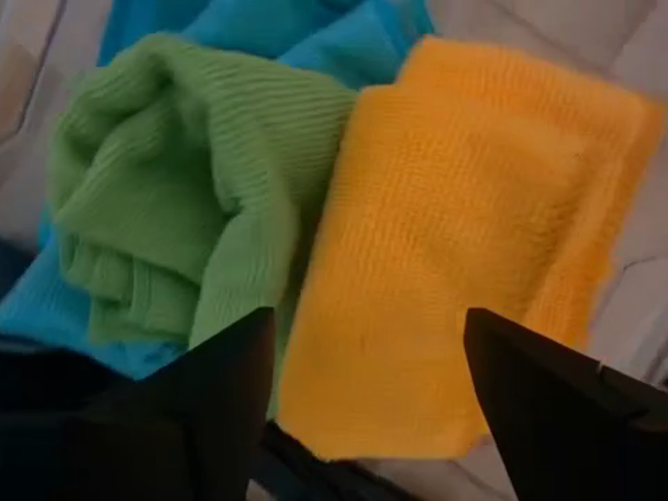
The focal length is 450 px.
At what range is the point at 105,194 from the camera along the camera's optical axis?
0.13m

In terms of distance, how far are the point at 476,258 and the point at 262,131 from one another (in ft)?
0.23

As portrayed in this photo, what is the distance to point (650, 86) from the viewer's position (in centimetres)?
28.4

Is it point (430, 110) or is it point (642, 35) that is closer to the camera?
point (430, 110)

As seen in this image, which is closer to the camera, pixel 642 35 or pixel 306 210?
pixel 306 210

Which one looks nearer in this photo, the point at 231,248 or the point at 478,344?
the point at 478,344

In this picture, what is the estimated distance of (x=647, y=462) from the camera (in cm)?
5.4

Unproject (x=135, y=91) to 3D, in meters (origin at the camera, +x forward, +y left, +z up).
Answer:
(0.116, 0.051, 0.041)

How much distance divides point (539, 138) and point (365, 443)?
0.352ft

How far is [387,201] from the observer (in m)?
0.13

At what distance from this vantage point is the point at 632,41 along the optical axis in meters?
0.28

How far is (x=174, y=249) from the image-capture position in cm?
14.0

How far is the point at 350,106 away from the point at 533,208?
0.06 meters

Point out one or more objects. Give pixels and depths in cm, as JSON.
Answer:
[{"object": "bunched green towel", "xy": [167, 209], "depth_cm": 13.6}, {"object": "folded orange towel", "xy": [473, 238], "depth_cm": 13.2}]

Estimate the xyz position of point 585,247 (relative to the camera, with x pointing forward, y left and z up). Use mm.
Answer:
(136, -77, 1)

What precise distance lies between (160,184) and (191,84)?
0.108 feet

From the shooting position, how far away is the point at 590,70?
0.27 metres

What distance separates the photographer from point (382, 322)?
0.13m
